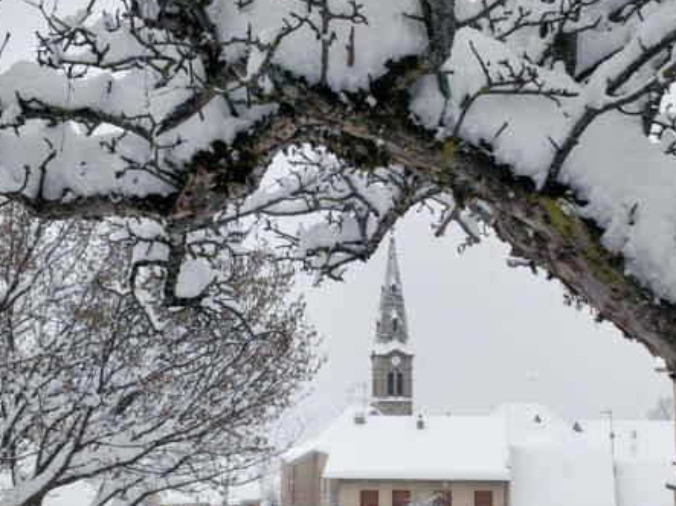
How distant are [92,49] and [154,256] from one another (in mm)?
1740

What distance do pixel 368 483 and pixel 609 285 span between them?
41.6 metres

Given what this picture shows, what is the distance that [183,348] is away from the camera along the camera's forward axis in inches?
374

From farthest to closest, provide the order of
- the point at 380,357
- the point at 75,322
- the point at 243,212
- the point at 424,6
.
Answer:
the point at 380,357, the point at 75,322, the point at 243,212, the point at 424,6

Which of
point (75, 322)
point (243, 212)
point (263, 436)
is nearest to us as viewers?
point (243, 212)

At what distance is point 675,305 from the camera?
9.99ft

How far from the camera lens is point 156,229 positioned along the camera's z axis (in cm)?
589

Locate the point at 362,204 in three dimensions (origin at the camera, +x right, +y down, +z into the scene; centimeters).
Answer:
(22, -43, 623)

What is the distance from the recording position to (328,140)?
13.9 ft

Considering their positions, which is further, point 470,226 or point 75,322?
point 75,322

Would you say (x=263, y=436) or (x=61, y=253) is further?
(x=263, y=436)

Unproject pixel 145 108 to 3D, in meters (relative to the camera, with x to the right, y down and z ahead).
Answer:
(-1.13, -0.86, 4.24)

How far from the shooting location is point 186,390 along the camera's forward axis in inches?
364

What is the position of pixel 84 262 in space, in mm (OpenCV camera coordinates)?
(-3449, 138, 9824)

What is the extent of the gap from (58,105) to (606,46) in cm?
346

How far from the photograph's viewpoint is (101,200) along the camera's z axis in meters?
4.24

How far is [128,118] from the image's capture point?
4222 millimetres

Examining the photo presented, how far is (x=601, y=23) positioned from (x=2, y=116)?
3.85 metres

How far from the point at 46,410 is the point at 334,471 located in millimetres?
36712

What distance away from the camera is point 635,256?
3115mm

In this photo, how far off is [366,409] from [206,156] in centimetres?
5357

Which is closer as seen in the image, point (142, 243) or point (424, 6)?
point (424, 6)

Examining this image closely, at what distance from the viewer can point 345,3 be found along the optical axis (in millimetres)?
3589
